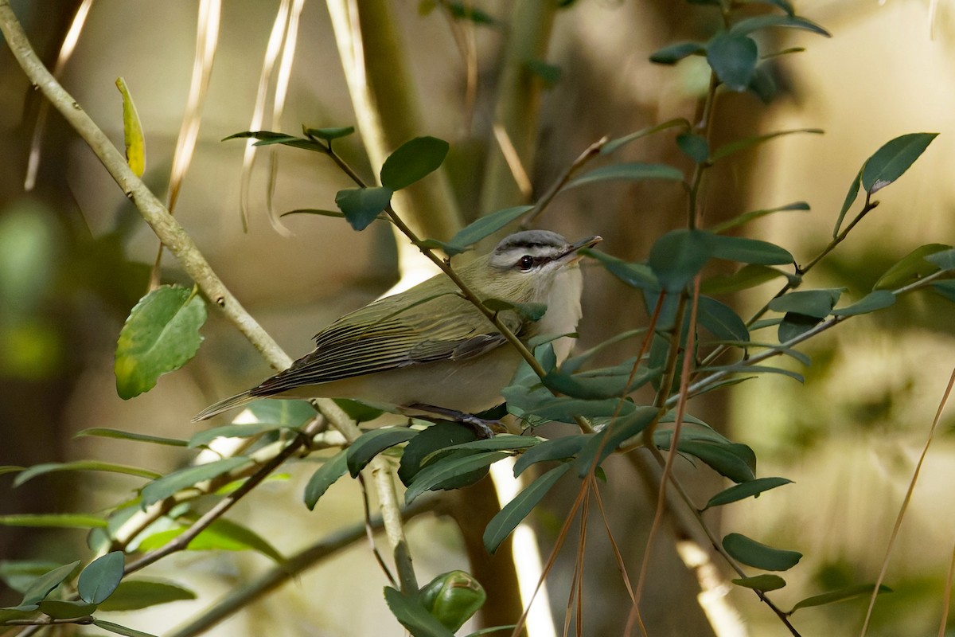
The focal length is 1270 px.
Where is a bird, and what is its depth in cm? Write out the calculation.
Pixel: (439, 336)
Edges: (192, 420), (600, 239)
Apparent span = sqrt((600 - 192)**2 + (420 - 239)**2) = 446 px
Real span ~ 13.0 cm
Distance from the camera = focal length * real span / apparent span = 1270 * 13.0 / 446 = 37.0 cm
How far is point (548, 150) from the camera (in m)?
0.472
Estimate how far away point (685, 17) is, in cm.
44.7
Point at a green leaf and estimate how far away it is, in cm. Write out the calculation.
Pixel: (82, 466)
Edges: (17, 475), (161, 474)
Apparent span = sqrt((161 - 17)**2 + (475 - 474)**2) = 144 px
Real span ~ 4.0 cm
Distance from the camera = focal length * real span / apparent span = 1270 * 4.0 / 144 = 35.3 cm
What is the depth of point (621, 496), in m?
0.435
